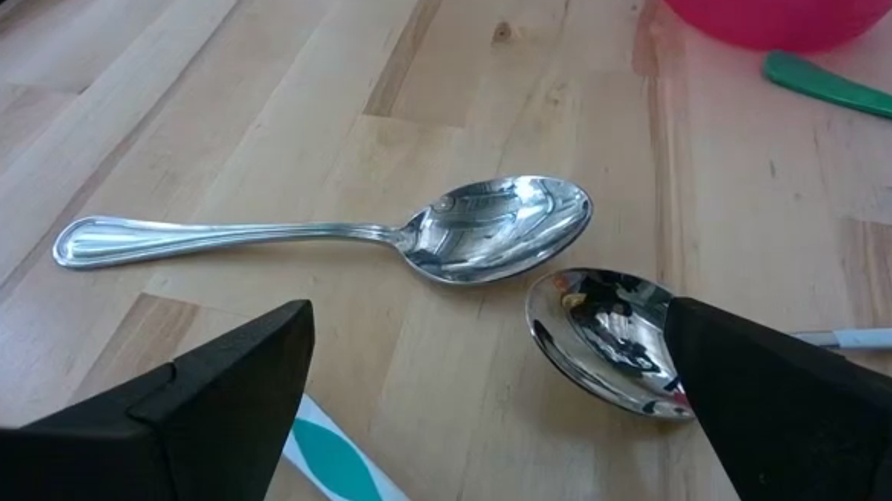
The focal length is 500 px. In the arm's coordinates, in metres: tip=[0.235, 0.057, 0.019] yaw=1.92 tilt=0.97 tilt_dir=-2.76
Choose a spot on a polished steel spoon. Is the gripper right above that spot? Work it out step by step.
Polished steel spoon: at (494, 228)
Spot straight below the gripper: (487, 380)
Offset right in the image ≈ 0.004 m
Offset up in the image ≈ 0.042 m
Image right, in the arm's axes = (cos(yaw), sin(yaw)) = (cos(1.92), sin(1.92)) = (-0.342, 0.940)
Image up, in the arm's axes = (-sin(yaw), cos(yaw)) = (-0.940, -0.342)
Move = offset right * image right + offset up * image up = 0.004 * (-0.342, 0.940) + 0.042 * (-0.940, -0.342) = (-0.041, -0.011) m
New position = tip + move = (0.235, 0.057) + (-0.041, -0.011) = (0.194, 0.046) m
Length of the move = sqrt((-0.041)^2 + (-0.011)^2) = 0.042 m
Lined up (within 0.02 m)? 0.042 >= 0.02, so no
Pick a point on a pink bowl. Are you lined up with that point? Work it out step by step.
Pink bowl: at (788, 0)
Spot straight below the gripper: (487, 380)
Offset right in the image ≈ 0.123 m
Offset up in the image ≈ 0.135 m
Image right, in the arm's axes = (cos(yaw), sin(yaw)) = (cos(1.92), sin(1.92)) = (-0.342, 0.940)
Image up, in the arm's axes = (-sin(yaw), cos(yaw)) = (-0.940, -0.342)
Move = offset right * image right + offset up * image up = 0.123 * (-0.342, 0.940) + 0.135 * (-0.940, -0.342) = (-0.169, 0.069) m
New position = tip + move = (0.235, 0.057) + (-0.169, 0.069) = (0.066, 0.126) m
Length of the move = sqrt((-0.169)^2 + 0.069^2) = 0.183 m
Lined up (within 0.02 m)? 0.183 >= 0.02, so no
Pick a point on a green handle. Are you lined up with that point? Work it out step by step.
Green handle: at (793, 72)
Spot straight below the gripper: (487, 380)
Offset right in the image ≈ 0.137 m
Offset up in the image ≈ 0.130 m
Image right, in the arm's axes = (cos(yaw), sin(yaw)) = (cos(1.92), sin(1.92)) = (-0.342, 0.940)
Image up, in the arm's axes = (-sin(yaw), cos(yaw)) = (-0.940, -0.342)
Move = offset right * image right + offset up * image up = 0.137 * (-0.342, 0.940) + 0.130 * (-0.940, -0.342) = (-0.169, 0.084) m
New position = tip + move = (0.235, 0.057) + (-0.169, 0.084) = (0.066, 0.141) m
Length of the move = sqrt((-0.169)^2 + 0.084^2) = 0.189 m
Lined up (within 0.02 m)? 0.189 >= 0.02, so no
